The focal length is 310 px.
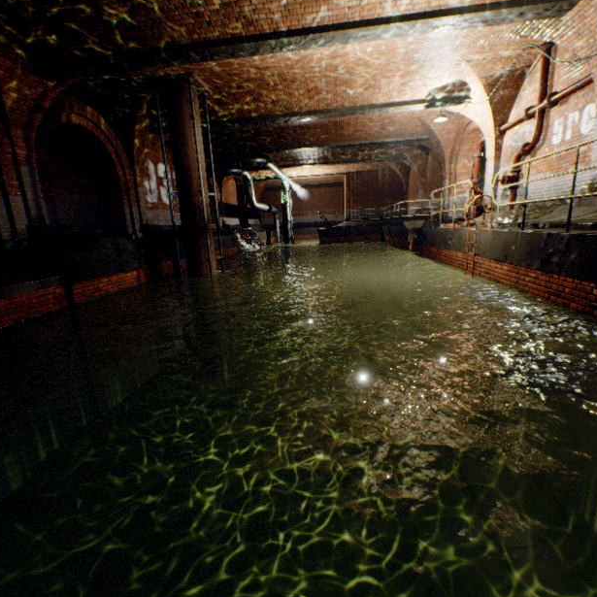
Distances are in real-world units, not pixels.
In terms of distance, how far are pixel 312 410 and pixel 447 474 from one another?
4.05 m

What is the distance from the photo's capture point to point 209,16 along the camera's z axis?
20.6ft

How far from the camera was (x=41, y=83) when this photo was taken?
25.9 feet

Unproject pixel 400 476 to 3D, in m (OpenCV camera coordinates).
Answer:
(2.23, 3.89, 6.85)

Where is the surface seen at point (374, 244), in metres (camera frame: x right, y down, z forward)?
(5.98, -4.29, 24.53)

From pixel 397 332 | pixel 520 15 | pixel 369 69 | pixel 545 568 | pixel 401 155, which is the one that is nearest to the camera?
pixel 545 568

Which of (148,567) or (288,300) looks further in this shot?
(288,300)

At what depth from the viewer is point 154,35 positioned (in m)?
6.67

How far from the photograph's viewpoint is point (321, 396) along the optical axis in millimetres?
10600

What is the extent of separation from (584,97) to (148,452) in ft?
44.4

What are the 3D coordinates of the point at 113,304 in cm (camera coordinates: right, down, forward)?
(-509, 16, 851)

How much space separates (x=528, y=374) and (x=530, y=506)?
7.43ft

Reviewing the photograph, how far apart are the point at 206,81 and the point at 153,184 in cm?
653

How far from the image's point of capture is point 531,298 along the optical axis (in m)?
5.93

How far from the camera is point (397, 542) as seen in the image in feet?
18.1

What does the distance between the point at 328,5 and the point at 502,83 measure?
703cm

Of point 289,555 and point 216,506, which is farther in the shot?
point 216,506

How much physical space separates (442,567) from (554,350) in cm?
399

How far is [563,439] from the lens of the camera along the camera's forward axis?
5187mm

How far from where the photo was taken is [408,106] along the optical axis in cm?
1108

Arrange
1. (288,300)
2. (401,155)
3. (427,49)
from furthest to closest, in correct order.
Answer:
(288,300)
(401,155)
(427,49)

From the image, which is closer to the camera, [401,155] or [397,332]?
[397,332]

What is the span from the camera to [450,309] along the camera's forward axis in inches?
400
